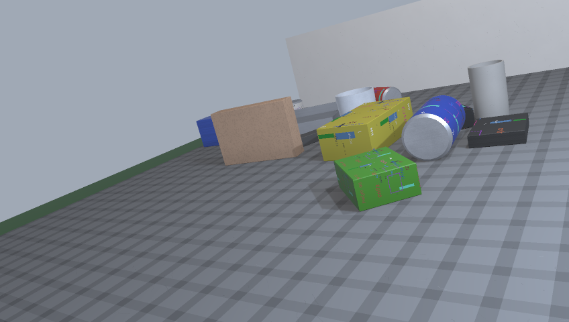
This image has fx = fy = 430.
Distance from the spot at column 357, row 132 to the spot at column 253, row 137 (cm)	23.0 centimeters
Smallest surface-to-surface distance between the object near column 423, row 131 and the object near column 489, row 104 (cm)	4.3 centimeters
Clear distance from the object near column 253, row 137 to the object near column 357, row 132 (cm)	7.9 centimeters
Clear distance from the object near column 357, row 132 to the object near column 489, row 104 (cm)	10.8 centimeters
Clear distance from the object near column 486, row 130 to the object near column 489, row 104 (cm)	2.0 centimeters
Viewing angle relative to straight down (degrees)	76°
